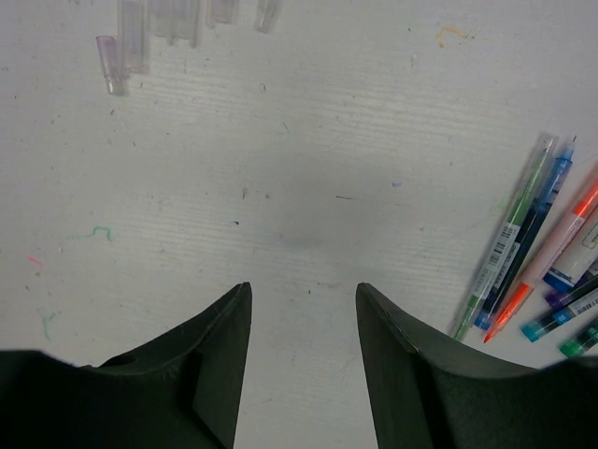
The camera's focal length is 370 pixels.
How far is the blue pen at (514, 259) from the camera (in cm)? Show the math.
Physical span ~ 12.2 cm
Edge pixels: (481, 327), (575, 139)
Apparent span = sqrt((575 - 481)**2 + (327 - 139)**2) = 210 px
Distance from the camera = focal length * physical span / apparent span = 370 * 12.2 / 210 = 21.5 cm
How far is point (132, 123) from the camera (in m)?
0.235
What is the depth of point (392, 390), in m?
0.088
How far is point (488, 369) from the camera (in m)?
0.065
